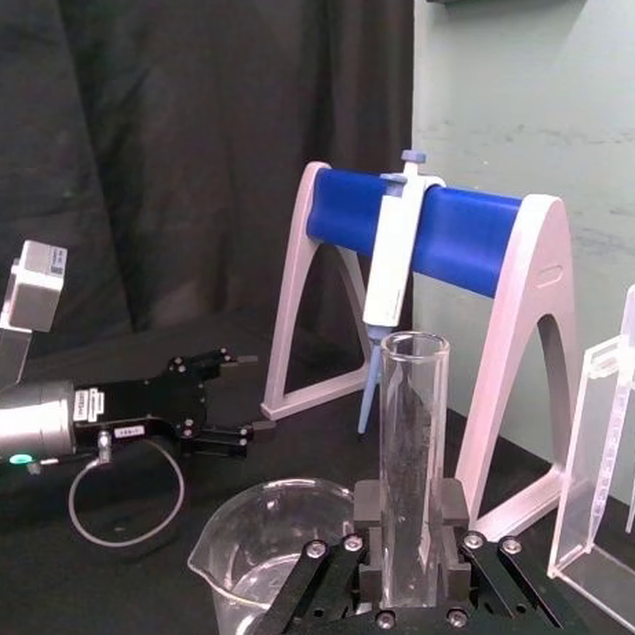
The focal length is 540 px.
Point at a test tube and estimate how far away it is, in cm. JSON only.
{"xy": [415, 548], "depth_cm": 14.3}
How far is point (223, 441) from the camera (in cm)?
42.5
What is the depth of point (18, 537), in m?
0.452
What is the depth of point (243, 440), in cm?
42.9
